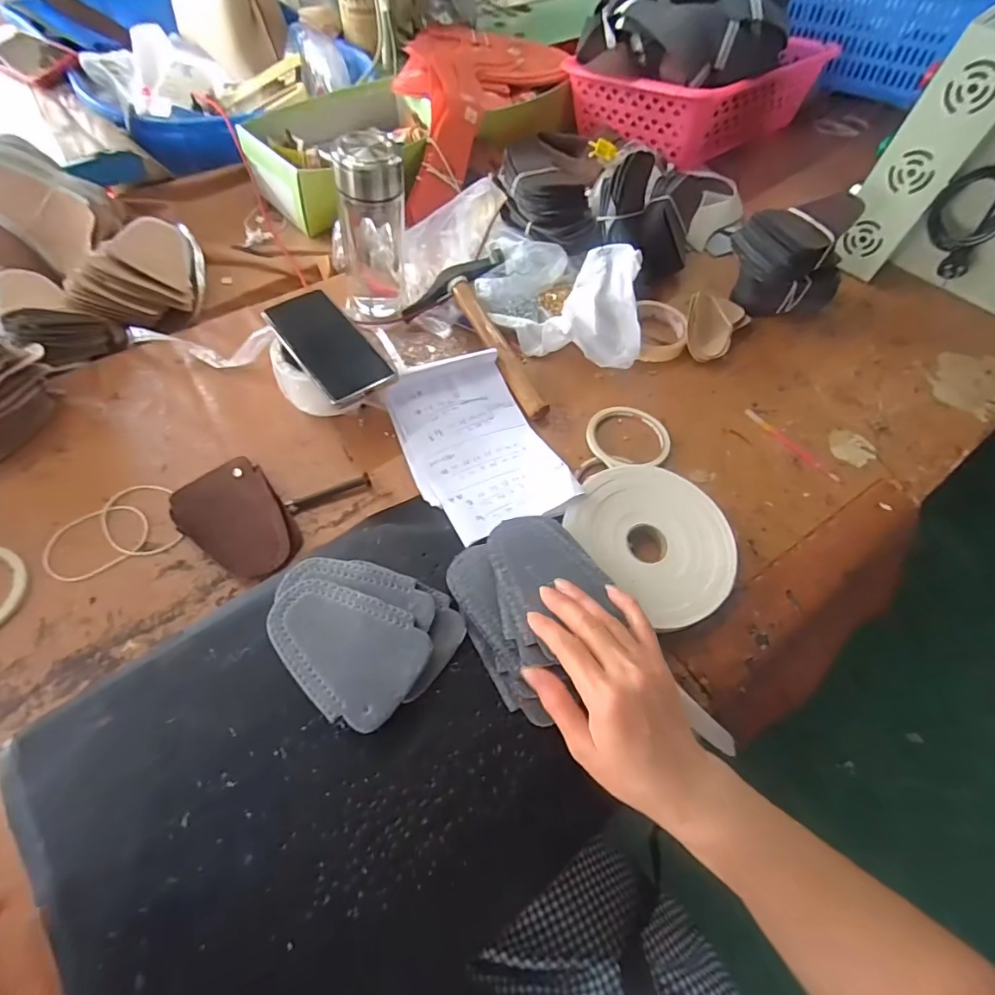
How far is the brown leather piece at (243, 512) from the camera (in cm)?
47.4
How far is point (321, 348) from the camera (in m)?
0.526
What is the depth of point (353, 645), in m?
0.398
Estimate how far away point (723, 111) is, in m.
0.846
